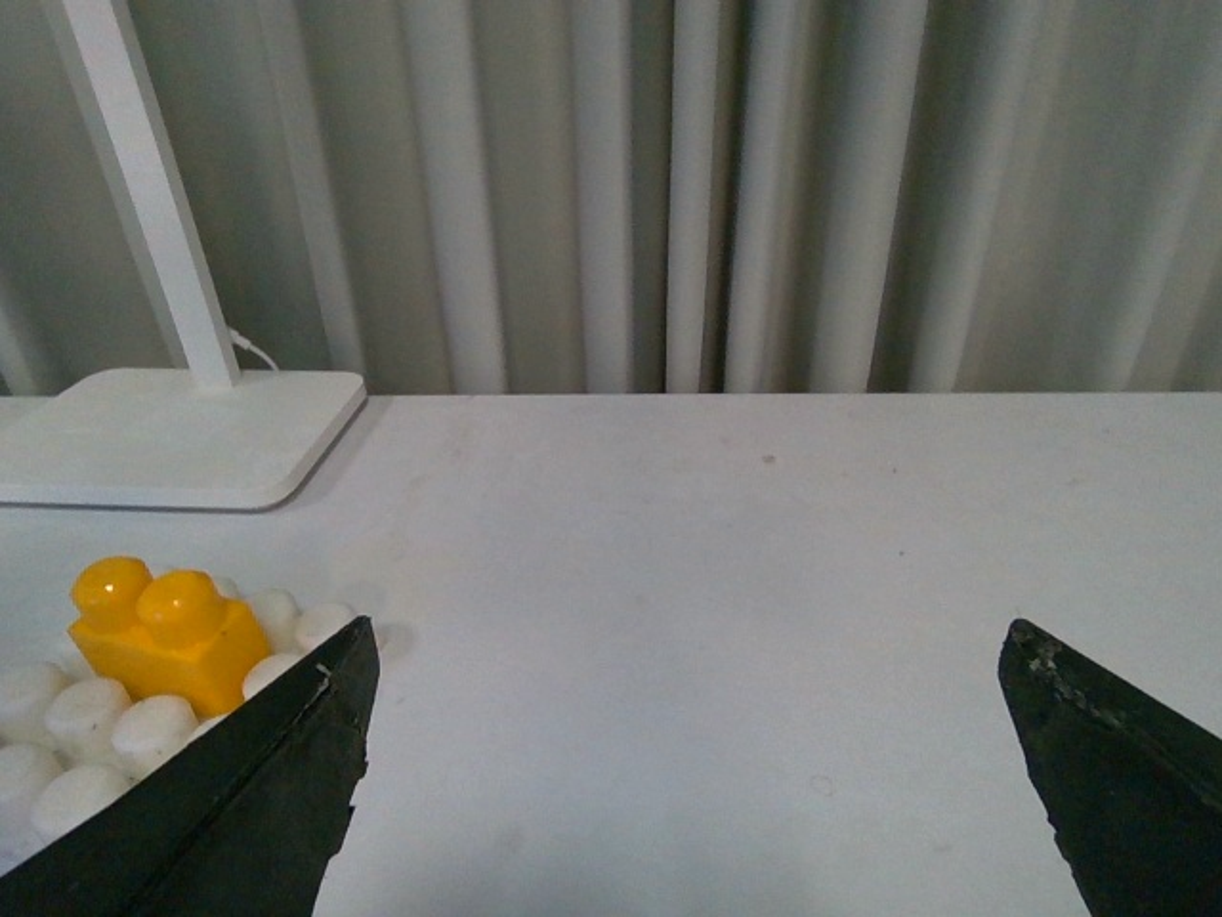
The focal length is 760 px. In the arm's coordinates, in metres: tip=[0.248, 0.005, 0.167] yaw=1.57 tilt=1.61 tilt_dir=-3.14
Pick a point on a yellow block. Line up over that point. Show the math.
Yellow block: pixel (163, 635)
Where the gripper would land: below the picture
Gap right in the picture ≈ -0.164 m
Gap up in the picture ≈ 0.121 m
Picture right, in the arm's axes = (cos(yaw), sin(yaw)) = (cos(1.57), sin(1.57)) = (0.001, 1.000)
Picture up, in the arm's axes = (-sin(yaw), cos(yaw)) = (-1.000, 0.001)
Move = gap right × picture right + gap up × picture up = -0.164 × (0.001, 1.000) + 0.121 × (-1.000, 0.001) = (-0.121, -0.164) m
Target = tip + move = (0.248, 0.005) + (-0.121, -0.164) = (0.127, -0.159) m
Distance to move = √((-0.121)² + (-0.164)²) = 0.204 m
Lined up before moving (within 0.02 m)? 0.204 ≥ 0.02, so no
